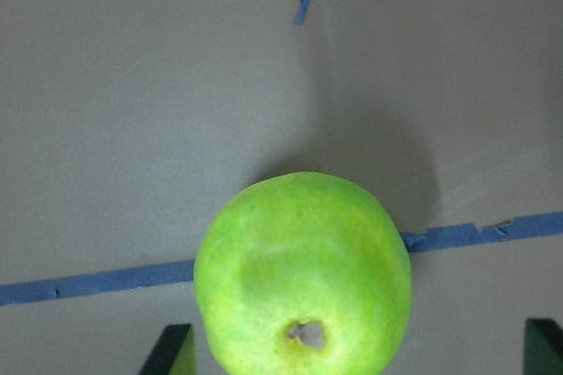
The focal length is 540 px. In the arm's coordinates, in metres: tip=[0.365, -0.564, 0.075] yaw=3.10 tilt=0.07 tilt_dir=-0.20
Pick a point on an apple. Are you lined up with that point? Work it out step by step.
Apple: pixel (303, 287)
Going straight down, the gripper lands at: (356, 322)
Gap right in the image ≈ -0.017 m
Gap up in the image ≈ 0.012 m
Image right, in the arm's axes = (cos(yaw), sin(yaw)) = (cos(3.10), sin(3.10)) = (-0.999, 0.042)
Image up, in the arm's axes = (-sin(yaw), cos(yaw)) = (-0.042, -0.999)
Move = gap right × image right + gap up × image up = -0.017 × (-0.999, 0.042) + 0.012 × (-0.042, -0.999) = (0.016, -0.013) m
Target = tip + move = (0.365, -0.564) + (0.016, -0.013) = (0.381, -0.577) m
Distance to move = √(0.016² + (-0.013)²) = 0.021 m
Lined up (within 0.02 m)? 0.021 ≥ 0.02, so no
